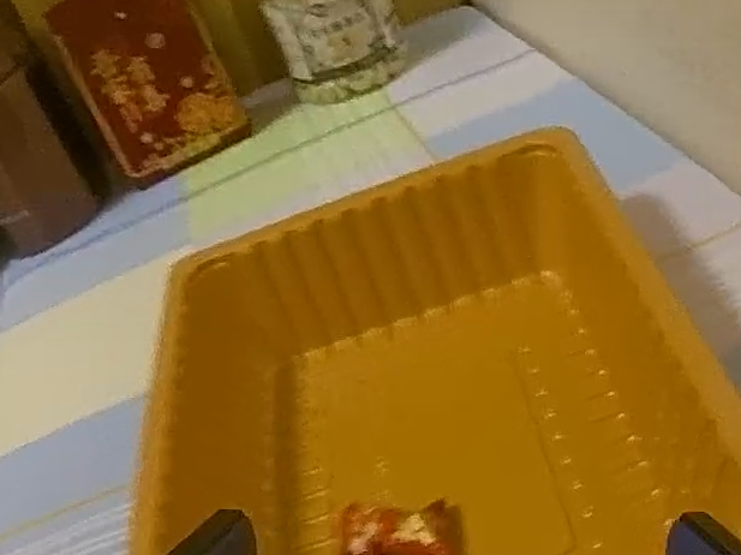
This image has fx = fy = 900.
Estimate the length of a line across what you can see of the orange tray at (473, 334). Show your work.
True span ≈ 21.0 cm
Opposite edges: (132, 535), (696, 330)
Apparent span = √((696 - 132)² + (535 - 330)²) = 600 px
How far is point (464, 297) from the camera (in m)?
0.452
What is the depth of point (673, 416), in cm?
30.4
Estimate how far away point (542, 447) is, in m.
0.365
